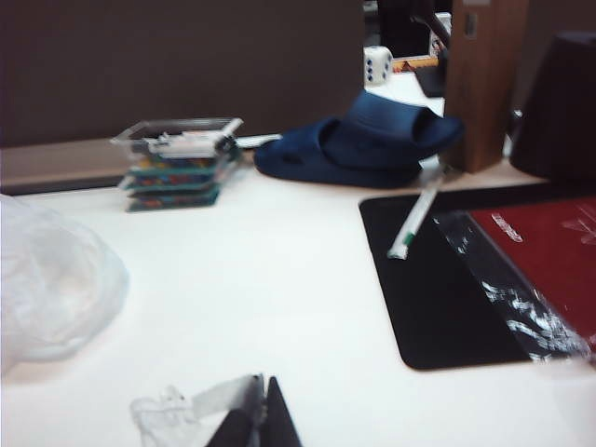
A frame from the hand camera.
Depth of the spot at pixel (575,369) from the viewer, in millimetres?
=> It's about 305 mm away.
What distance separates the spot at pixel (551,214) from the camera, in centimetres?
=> The spot at pixel (551,214) sits about 47.7 cm away.
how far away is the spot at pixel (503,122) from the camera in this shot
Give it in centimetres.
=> Somewhere near 60.5 cm.
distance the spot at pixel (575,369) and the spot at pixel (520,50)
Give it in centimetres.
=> Just about 42.8 cm.
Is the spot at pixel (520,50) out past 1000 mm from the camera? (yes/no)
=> no
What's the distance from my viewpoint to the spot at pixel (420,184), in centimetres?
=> Somewhere near 58.9 cm.
